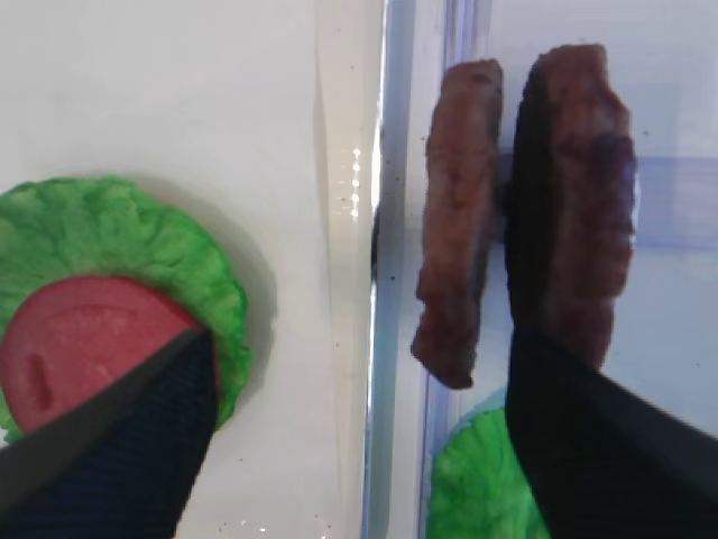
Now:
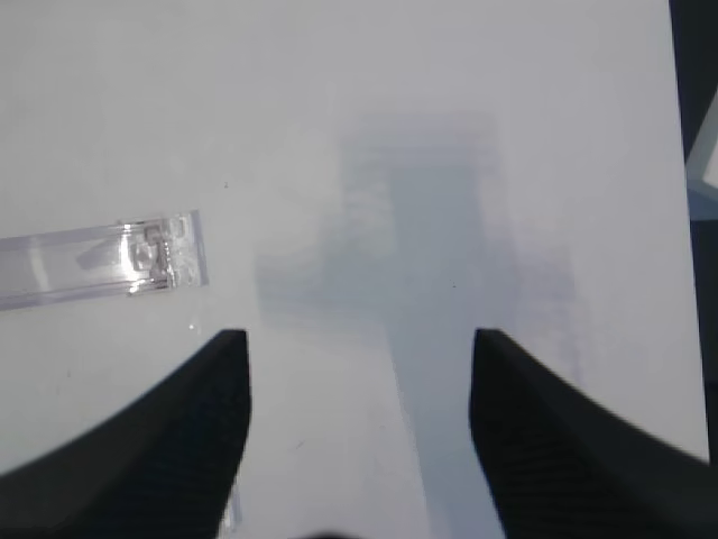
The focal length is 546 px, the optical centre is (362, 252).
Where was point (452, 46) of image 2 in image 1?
out of view
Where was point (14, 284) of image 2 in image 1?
[685, 217]
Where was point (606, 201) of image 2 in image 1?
out of view
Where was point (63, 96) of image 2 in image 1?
out of view
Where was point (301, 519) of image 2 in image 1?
out of view
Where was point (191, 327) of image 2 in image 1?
out of view
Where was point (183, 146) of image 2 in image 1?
out of view
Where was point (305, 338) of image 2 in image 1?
out of view
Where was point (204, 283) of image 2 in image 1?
out of view
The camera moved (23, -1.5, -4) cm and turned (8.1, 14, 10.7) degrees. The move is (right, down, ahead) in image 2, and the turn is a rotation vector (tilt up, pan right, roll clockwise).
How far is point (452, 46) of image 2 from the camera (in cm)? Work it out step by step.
Match in image 1: out of view, so can't triangulate
Depth ≈ 28.9 cm
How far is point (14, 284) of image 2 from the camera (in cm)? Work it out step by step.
Match in image 1: (685, 217)
Lens distortion: small
Without the rotation = (685, 217) rotated by (-8.1, -14, -10.7) degrees = (520, 252)
Disparity in x = 520 − 14 = 506 px
Pixels from centre = 520 − 362 = 158 px
Depth = (focal length × move right − pixels from centre × move ahead) / disparity = (546 × 23 − 158 × (-4)) / 506 = (12558 − (-632)) / 506 = 13190 / 506 = 26.1 cm
